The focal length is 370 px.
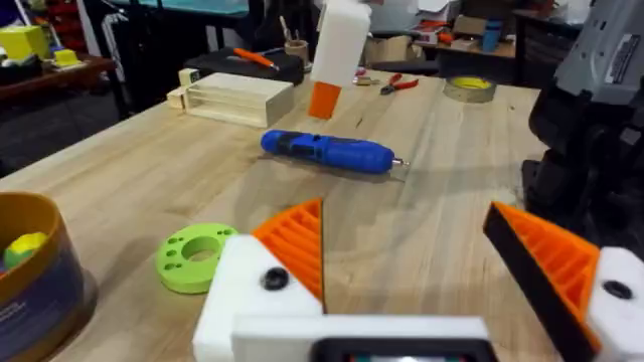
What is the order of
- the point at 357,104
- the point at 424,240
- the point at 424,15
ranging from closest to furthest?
the point at 424,240 → the point at 357,104 → the point at 424,15

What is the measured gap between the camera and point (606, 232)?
0.41 metres

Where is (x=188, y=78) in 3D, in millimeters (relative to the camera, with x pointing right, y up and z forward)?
(-272, 221, 763)

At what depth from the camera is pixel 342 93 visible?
826 millimetres

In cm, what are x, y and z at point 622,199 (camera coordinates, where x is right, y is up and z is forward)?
(38.1, -1.9, 46.1)

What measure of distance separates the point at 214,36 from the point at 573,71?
2.60m

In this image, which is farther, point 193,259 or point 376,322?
point 193,259

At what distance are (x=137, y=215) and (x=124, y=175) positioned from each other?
0.11 meters

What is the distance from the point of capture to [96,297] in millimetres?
352

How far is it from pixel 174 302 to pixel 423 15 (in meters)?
2.21

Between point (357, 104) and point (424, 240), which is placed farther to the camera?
point (357, 104)

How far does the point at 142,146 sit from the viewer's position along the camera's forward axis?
0.61m

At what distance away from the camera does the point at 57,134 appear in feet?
8.78

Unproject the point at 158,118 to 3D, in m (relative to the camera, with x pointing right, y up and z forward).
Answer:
(-0.312, 0.130, 0.711)

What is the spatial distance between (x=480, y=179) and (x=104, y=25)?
2912mm

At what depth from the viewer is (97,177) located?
1.747 ft

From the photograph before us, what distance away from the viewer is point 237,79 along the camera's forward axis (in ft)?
2.43

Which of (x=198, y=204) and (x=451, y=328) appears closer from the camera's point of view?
(x=451, y=328)

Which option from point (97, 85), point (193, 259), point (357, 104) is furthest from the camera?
point (97, 85)

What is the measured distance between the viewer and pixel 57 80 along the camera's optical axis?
50.88 inches

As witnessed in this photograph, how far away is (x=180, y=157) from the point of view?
0.58 metres

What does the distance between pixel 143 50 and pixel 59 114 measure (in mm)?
1130

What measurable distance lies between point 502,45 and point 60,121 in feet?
10.44
